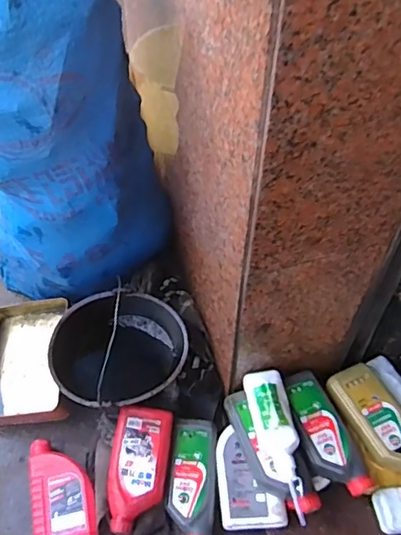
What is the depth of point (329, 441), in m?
1.00
